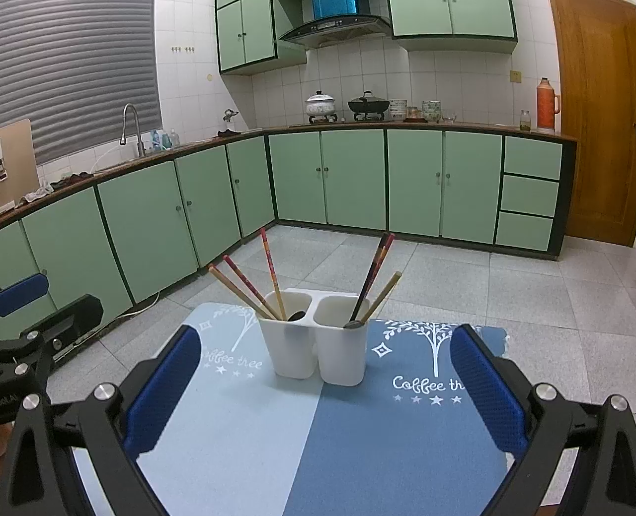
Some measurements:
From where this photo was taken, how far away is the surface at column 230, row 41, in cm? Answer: It's 204.6 cm away.
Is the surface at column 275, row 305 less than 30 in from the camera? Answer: yes
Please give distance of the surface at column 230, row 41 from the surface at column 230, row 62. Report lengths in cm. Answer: Around 19.4 cm, point to point.
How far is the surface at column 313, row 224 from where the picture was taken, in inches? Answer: Approximately 93.5 in.
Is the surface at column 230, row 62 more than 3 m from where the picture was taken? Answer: no
